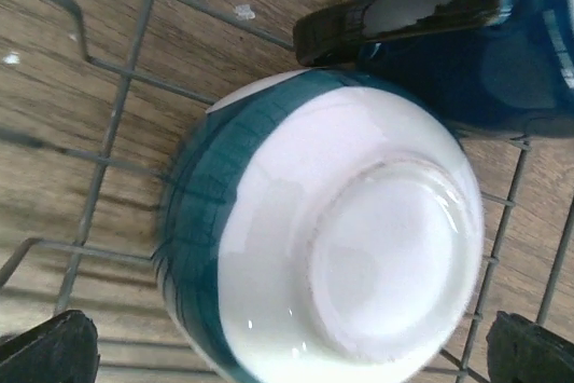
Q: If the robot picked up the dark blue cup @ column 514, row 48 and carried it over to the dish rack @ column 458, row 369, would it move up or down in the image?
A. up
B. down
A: B.
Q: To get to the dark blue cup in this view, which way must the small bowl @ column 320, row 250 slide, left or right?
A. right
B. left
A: A.
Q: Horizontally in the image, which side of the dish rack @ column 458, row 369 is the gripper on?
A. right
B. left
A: B.
